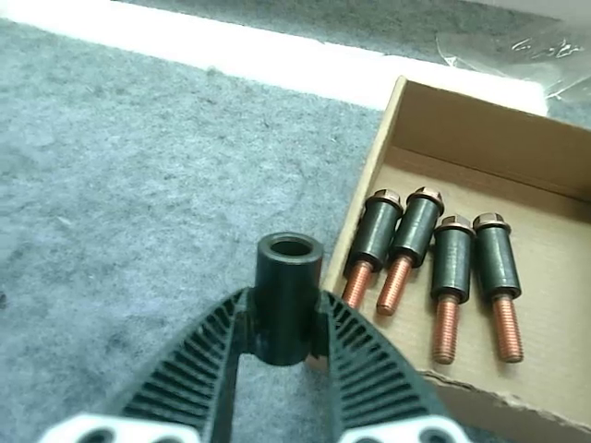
I'm about to grab the black cylindrical sleeve located at (x=288, y=278). How wide is it?
~0.7in.
What is the maximum extent of the black cylindrical sleeve located at (x=288, y=278)?
~1.6in.
